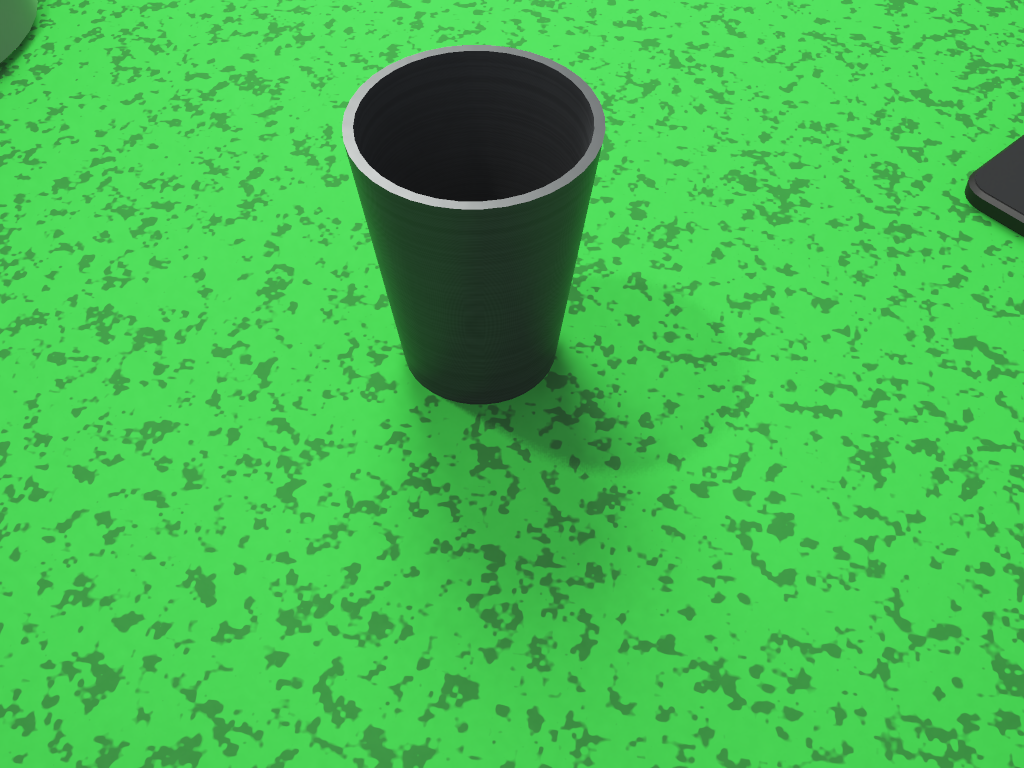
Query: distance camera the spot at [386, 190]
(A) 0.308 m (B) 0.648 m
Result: (A)
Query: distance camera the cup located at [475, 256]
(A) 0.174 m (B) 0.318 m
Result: (B)
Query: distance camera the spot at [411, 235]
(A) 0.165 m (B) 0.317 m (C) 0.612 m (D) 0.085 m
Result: (B)
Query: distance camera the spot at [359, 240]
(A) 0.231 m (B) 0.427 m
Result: (B)
